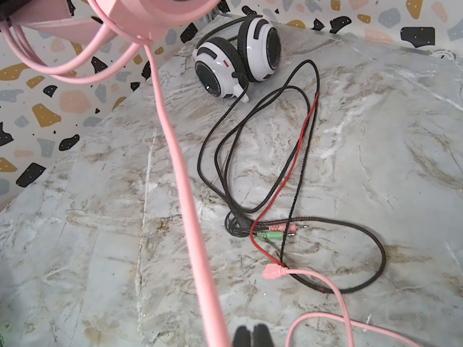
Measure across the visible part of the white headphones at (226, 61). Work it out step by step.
Actual span ≈ 15.5 cm
Edge pixels: (199, 80), (276, 30)
Span in the image = sqrt((276 - 199)^2 + (80 - 30)^2) = 92 px
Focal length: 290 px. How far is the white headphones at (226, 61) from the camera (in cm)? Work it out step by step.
Distance = focal length * actual span / span in the image = 290 * 15.5 / 92 = 48.9 cm
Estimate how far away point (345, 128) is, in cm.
44.0
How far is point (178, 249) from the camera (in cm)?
40.3
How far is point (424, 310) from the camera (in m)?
0.287
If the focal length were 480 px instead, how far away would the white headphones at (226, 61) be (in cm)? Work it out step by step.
Distance = focal length * actual span / span in the image = 480 * 15.5 / 92 = 80.9 cm
